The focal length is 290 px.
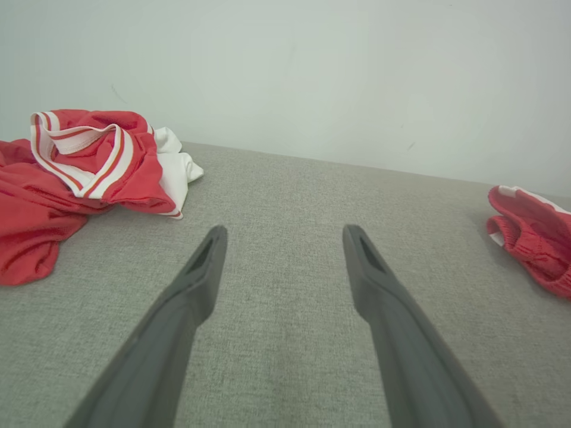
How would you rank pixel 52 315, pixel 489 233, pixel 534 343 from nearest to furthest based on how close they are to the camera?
pixel 52 315
pixel 534 343
pixel 489 233

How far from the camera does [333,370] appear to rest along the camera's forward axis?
0.543 ft

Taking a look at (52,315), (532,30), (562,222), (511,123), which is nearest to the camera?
(52,315)

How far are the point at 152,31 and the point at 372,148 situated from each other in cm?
46.3

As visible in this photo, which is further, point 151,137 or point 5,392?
point 151,137

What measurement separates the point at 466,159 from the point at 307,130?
0.346 metres

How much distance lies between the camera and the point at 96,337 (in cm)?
16.2

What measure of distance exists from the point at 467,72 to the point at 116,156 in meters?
0.601

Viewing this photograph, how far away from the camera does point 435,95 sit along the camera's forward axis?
550mm

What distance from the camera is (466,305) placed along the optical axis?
217 millimetres

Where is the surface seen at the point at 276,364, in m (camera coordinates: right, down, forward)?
(-0.005, 0.089, 0.164)

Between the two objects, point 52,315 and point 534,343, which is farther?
point 534,343

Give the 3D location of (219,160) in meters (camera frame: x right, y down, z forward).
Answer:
(-0.087, -0.071, 0.379)

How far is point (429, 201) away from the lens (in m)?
0.353

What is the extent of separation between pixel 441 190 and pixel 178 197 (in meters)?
0.340

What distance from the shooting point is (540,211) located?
0.252 metres

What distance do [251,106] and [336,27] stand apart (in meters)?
0.200

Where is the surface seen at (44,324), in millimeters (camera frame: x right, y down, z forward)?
(-147, 68, 163)

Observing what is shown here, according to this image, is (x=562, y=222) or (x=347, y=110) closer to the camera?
(x=562, y=222)

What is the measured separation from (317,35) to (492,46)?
31.5 centimetres

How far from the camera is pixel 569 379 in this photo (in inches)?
7.04

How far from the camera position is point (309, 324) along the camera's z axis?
0.613 feet

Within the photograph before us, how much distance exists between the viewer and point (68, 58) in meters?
0.514
